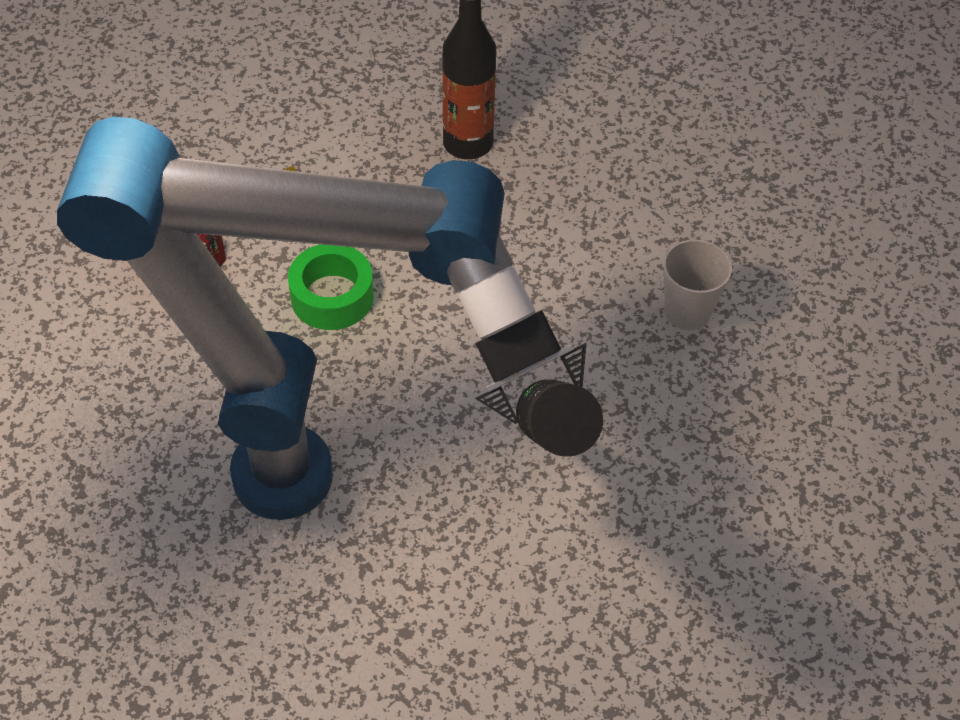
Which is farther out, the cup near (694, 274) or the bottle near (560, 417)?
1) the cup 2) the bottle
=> 1)
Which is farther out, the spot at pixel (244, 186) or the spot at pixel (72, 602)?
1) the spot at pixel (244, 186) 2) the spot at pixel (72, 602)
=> 2)
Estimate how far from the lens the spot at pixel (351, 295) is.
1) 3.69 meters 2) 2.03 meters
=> 2)
